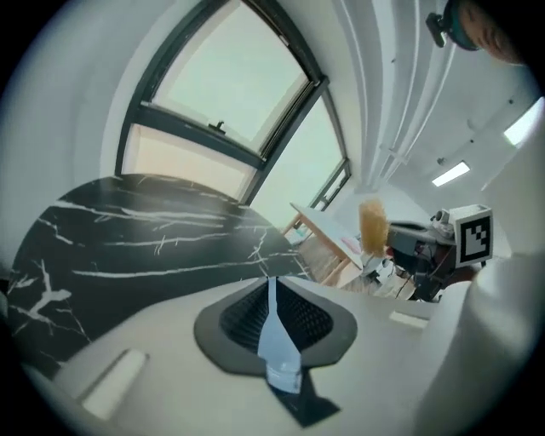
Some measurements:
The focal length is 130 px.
1. What's the z-distance of the thin pale blue strip seen at (272,328) from the camera?
(A) 62 cm (B) 36 cm (C) 21 cm (D) 12 cm
C
2. I want to know how far the surface at (238,253) is from the camera.
(A) 34 cm (B) 16 cm (C) 74 cm (D) 159 cm
A
3. Looking at this photo, what's the depth of the surface at (220,261)?
(A) 16 cm (B) 29 cm
B
4. Is the surface at (325,184) nearer the camera than the surface at (192,261), or is it the reverse?
(A) the surface at (192,261) (B) the surface at (325,184)
A
5. Distance of the surface at (223,270) from the lens?
(A) 196 cm (B) 101 cm (C) 27 cm (D) 53 cm
C
6. Check whether the distance from the camera to the surface at (230,193) is below 190 cm.
(A) No (B) Yes
B
